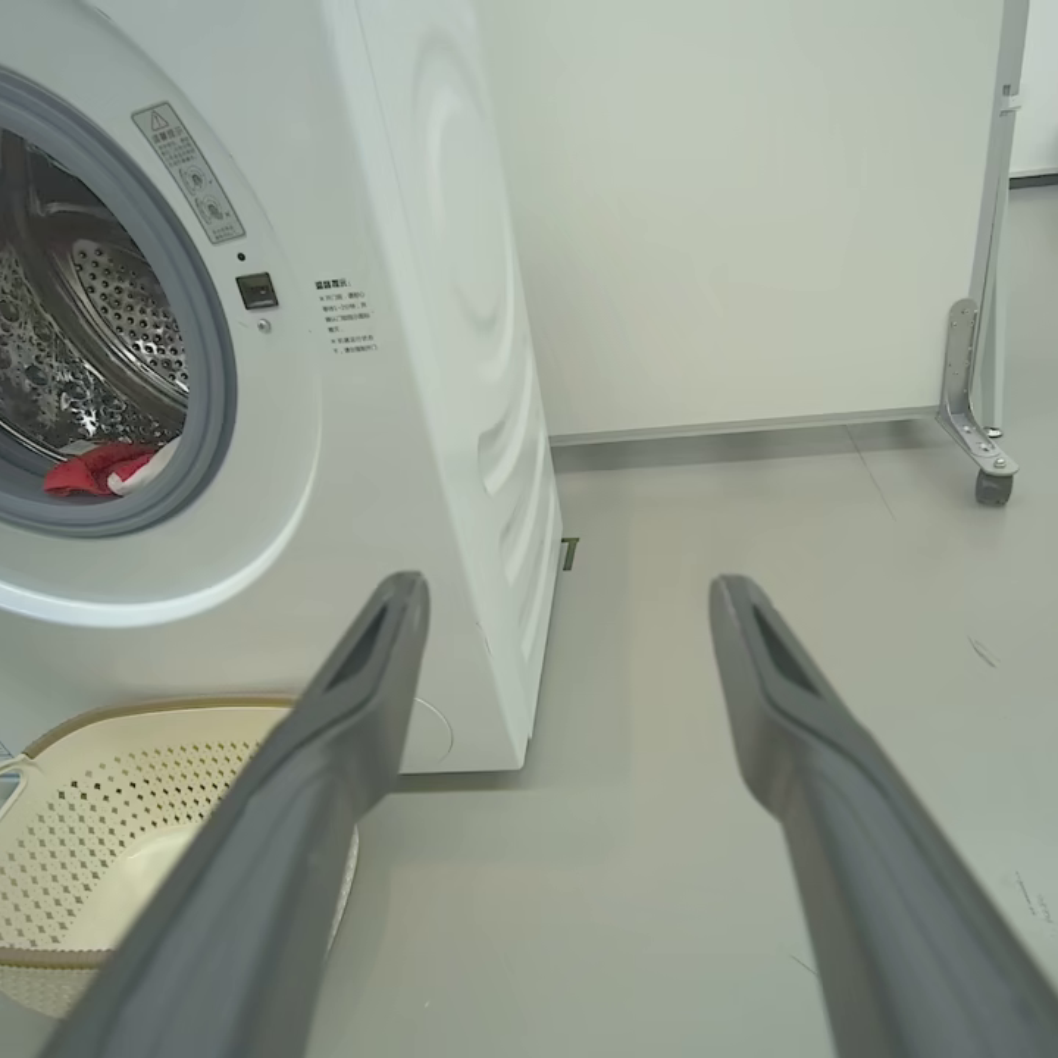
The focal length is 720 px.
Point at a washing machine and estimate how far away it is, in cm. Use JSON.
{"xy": [132, 210], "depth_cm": 41.9}
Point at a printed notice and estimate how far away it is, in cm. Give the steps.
Position in the image: (341, 299)
Edge pixels: (338, 280), (356, 352)
Size in the image = √((356 - 338)² + (352 - 280)²) = 74 px
True size ≈ 4.2 cm
Depth = focal length × true size / size in the image = 720 × 4.2 / 74 = 40.9 cm
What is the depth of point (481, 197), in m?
0.646
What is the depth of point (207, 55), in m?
0.361
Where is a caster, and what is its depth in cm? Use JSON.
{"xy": [994, 487], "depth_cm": 85.8}
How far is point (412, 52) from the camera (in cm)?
46.7
